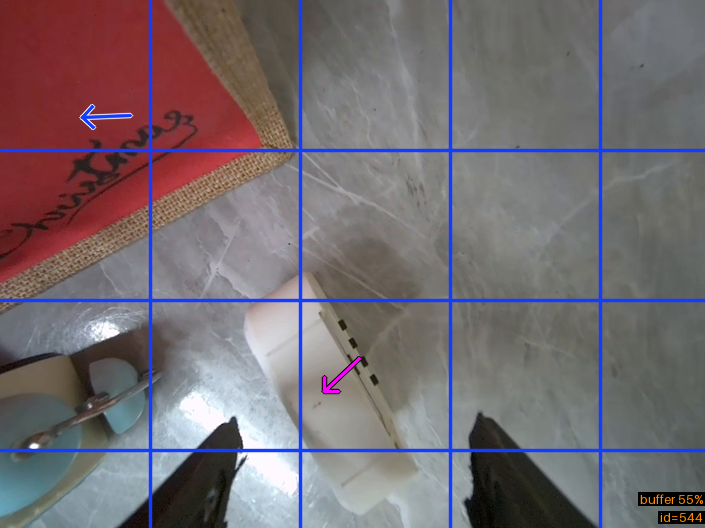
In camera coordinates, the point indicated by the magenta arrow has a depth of 11.2 centimeters.
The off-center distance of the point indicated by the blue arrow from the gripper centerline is 8.0 centimeters left.
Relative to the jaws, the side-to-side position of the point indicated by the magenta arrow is 0.9 centimeters left.
